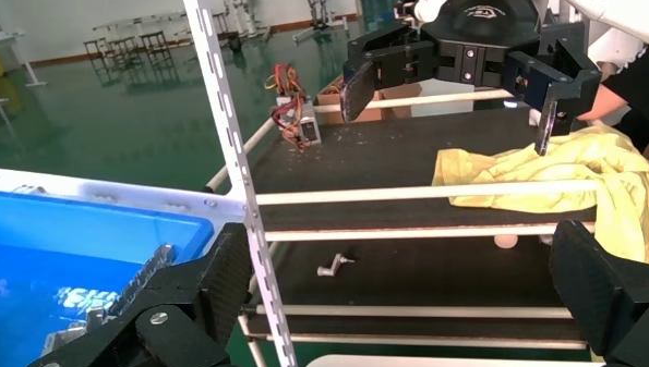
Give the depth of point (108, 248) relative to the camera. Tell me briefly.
The depth is 0.60 m.
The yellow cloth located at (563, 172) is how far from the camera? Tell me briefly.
Around 1.23 m.
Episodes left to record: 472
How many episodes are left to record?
There are 472 episodes left to record.
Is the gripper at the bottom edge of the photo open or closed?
The gripper is open, with its two black fingers wide apart.
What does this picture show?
A robot's wrist camera looks over a dark surface crossed by pale rails, with a yellow cloth, a blue bin, another robot gripper and a green floor in view.
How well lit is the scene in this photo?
The scene is brightly lit enough to make out the objects clearly.
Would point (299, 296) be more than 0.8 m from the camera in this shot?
Yes
